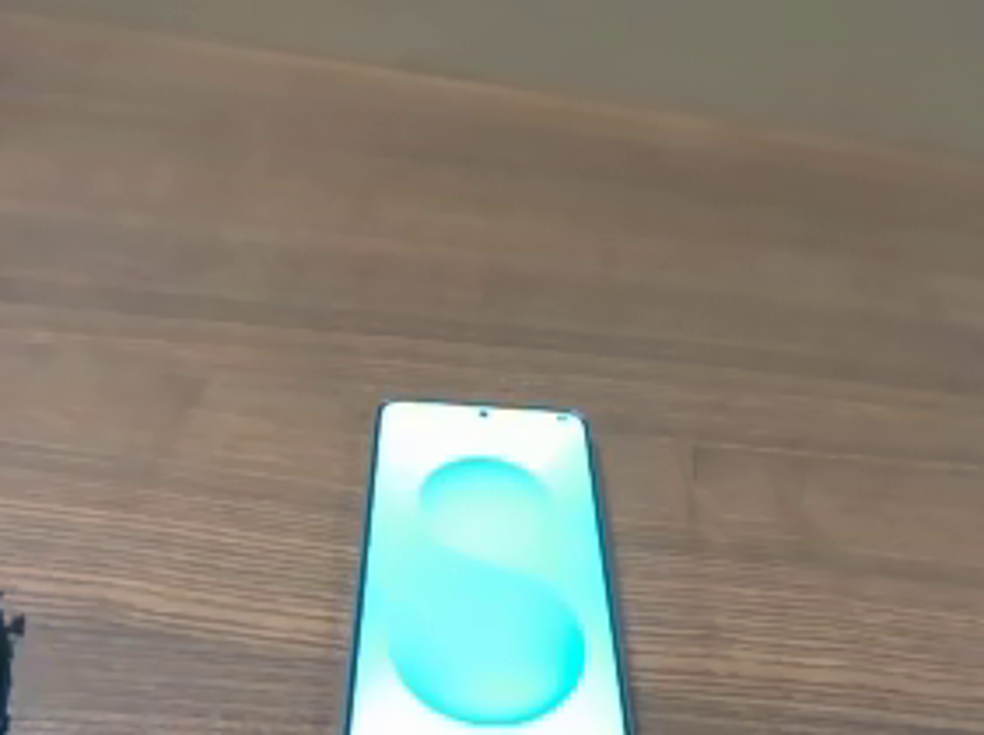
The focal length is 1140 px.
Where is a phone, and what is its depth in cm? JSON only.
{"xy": [492, 719], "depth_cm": 27.5}
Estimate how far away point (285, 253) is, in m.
0.449
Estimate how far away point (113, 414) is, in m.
0.354
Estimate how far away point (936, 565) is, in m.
0.356
